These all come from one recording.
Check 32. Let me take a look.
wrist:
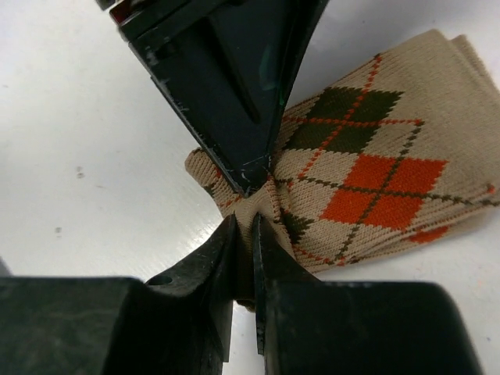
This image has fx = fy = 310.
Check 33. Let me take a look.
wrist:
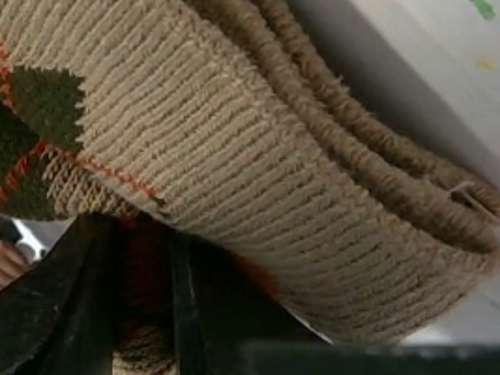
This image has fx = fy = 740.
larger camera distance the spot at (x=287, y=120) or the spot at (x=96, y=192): the spot at (x=96, y=192)
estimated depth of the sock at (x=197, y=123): 9 cm
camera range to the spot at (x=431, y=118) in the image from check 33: 9 cm
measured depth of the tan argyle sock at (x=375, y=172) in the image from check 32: 13 cm
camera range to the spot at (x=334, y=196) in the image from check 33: 9 cm
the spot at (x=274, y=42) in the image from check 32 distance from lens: 11 cm
